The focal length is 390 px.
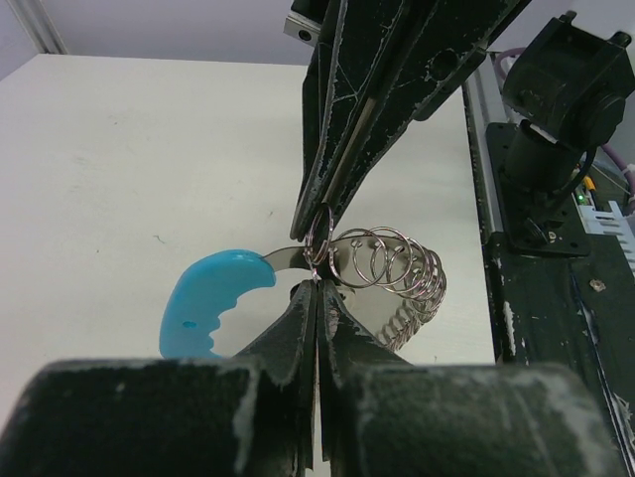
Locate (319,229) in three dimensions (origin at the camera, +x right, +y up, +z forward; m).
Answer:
(-0.001, 0.003, 0.146)

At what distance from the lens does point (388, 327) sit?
17.5 cm

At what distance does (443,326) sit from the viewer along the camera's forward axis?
12.12 inches

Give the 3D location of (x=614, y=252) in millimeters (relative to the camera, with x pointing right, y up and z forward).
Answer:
(262, -14, 344)

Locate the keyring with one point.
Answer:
[392,269]

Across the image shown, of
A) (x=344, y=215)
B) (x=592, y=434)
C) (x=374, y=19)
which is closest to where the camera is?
(x=592, y=434)

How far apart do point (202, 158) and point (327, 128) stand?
0.358m

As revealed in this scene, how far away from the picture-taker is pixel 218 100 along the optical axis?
537 mm

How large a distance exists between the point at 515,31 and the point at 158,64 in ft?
1.826

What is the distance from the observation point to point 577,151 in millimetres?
336

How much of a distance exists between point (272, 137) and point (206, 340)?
34.0 cm

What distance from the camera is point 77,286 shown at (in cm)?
34.1

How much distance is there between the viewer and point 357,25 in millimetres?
114

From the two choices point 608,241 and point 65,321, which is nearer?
point 65,321

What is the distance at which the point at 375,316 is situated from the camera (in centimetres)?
16.8

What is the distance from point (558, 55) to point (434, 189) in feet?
0.523

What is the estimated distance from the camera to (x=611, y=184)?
406 mm

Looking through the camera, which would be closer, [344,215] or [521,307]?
[521,307]
